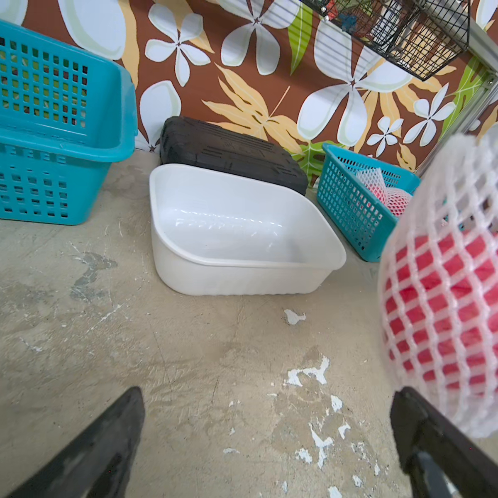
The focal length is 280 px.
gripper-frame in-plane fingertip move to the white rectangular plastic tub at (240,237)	4 centimetres left and 9 centimetres down
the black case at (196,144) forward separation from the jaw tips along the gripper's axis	37 centimetres
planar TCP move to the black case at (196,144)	11 centimetres left and 3 centimetres up
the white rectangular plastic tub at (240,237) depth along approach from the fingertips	31 centimetres
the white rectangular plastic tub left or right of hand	left
